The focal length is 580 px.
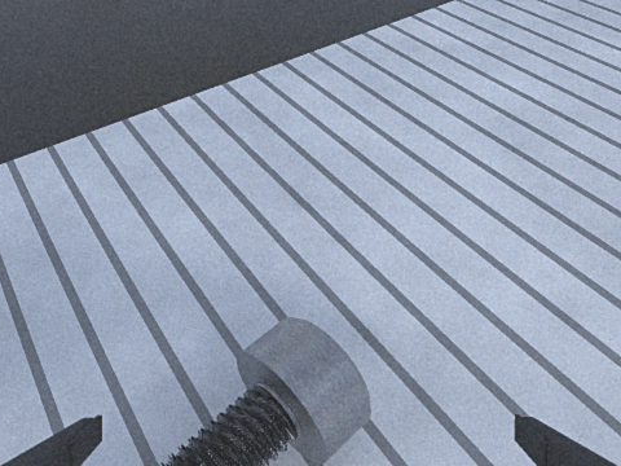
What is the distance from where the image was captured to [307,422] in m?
0.150

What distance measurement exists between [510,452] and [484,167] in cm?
13.6

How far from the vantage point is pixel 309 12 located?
7.228 ft

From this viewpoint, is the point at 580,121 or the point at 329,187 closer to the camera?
the point at 329,187

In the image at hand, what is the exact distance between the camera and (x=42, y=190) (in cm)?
27.0

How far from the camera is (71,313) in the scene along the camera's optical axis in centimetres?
21.5

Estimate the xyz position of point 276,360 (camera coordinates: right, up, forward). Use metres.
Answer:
(-0.009, -0.033, 0.151)

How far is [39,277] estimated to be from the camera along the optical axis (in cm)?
23.0

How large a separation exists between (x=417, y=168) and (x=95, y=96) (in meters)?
1.779

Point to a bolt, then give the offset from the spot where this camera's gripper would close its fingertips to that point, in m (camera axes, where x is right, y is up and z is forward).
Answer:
(285, 401), offset (-0.006, -0.001, 0.024)

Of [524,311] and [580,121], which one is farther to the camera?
[580,121]

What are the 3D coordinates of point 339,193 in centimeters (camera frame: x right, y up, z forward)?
(1.3, 1.7, 25.7)

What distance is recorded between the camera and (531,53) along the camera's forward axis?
0.338 metres

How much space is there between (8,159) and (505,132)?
1.631 m

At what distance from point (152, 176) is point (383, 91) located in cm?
13.3

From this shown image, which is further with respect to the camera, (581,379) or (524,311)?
(524,311)

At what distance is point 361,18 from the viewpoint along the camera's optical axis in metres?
2.136

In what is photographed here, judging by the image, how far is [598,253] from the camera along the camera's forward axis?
0.222m
